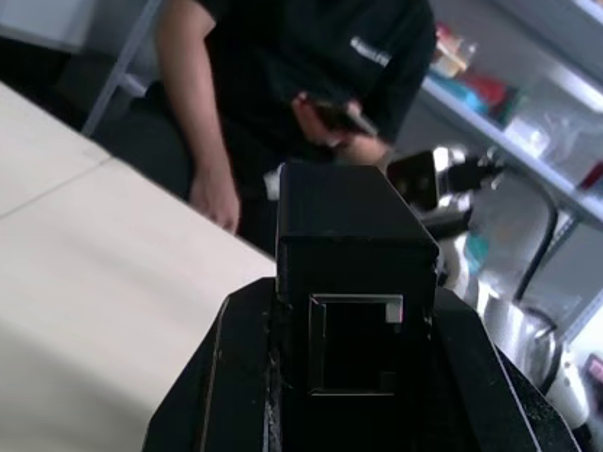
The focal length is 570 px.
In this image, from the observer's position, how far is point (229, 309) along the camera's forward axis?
85 mm

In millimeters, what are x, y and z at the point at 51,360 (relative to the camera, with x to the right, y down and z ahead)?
(-144, 77, 320)

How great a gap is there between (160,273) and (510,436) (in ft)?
1.565

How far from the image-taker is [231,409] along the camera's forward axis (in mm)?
62

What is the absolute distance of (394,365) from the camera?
0.254 ft

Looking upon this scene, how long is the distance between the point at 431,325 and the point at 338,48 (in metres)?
1.012

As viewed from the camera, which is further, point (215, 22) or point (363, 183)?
point (215, 22)

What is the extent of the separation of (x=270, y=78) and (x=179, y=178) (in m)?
0.253

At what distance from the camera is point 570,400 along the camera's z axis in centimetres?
36.6

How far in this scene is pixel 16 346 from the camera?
0.312 m

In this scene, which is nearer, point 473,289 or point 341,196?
point 341,196

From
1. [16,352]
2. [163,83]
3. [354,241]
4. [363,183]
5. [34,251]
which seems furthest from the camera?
[163,83]

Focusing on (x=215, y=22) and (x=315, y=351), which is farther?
(x=215, y=22)

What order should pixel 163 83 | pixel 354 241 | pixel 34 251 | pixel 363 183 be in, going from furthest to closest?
1. pixel 163 83
2. pixel 34 251
3. pixel 363 183
4. pixel 354 241

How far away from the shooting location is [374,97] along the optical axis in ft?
3.678

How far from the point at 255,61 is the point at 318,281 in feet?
3.229

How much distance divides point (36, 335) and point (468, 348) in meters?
0.318

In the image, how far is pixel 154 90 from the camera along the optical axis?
3.168ft

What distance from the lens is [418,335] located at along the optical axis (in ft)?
0.254

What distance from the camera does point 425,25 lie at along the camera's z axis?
110.5 cm

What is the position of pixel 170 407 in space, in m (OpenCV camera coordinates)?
(-0.016, 0.022, 0.067)

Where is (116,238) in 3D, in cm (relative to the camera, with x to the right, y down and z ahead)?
(-17.0, 1.2, 52.0)

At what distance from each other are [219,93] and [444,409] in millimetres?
1001
